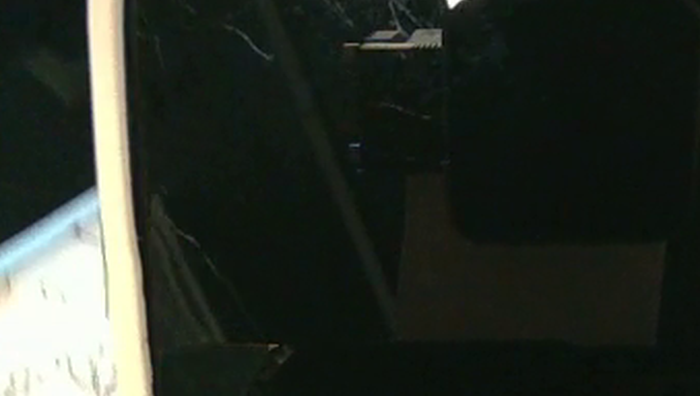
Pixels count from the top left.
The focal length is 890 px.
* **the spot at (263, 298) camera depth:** 0.08 m.
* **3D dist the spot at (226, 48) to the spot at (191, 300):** 0.02 m.
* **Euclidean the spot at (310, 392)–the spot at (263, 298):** 0.01 m.
